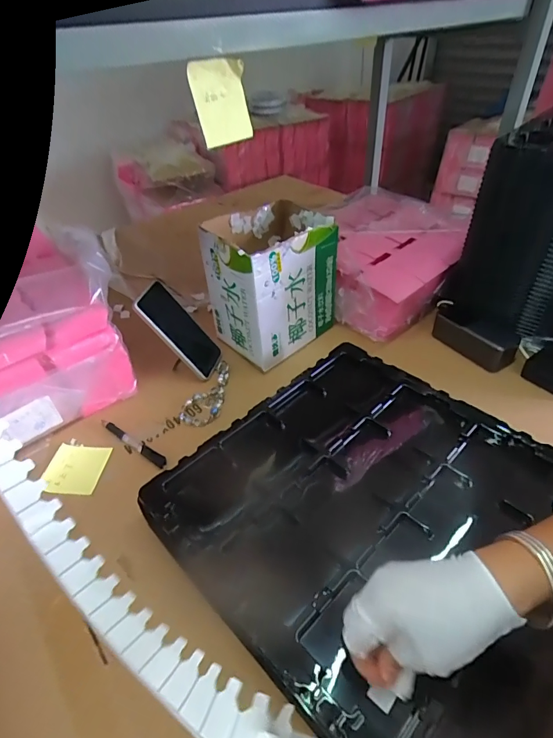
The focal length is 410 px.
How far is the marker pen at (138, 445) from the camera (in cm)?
58.4
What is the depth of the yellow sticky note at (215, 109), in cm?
44.3
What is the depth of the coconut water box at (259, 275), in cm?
69.7
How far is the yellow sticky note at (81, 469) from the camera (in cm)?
55.9
